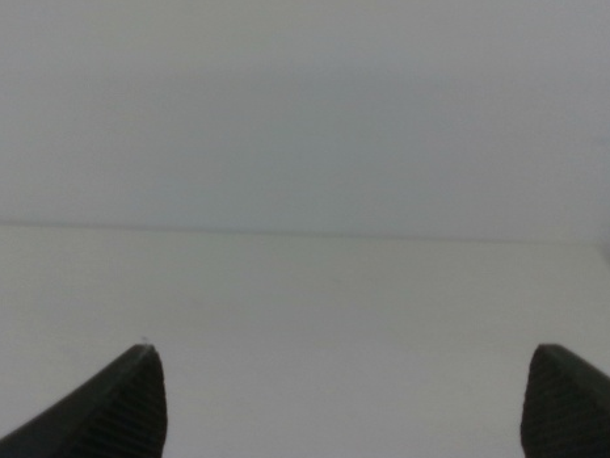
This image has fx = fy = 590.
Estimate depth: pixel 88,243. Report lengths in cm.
It's about 61.9 cm away.
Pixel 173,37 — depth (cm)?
Roughly 56.8 cm from the viewpoint.
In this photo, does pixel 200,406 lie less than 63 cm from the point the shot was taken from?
Yes.
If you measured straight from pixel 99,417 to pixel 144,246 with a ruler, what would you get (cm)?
Looks like 54.4 cm.
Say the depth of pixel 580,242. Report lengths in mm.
Somewhere near 619 mm.
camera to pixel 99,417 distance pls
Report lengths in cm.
Around 8.9 cm.
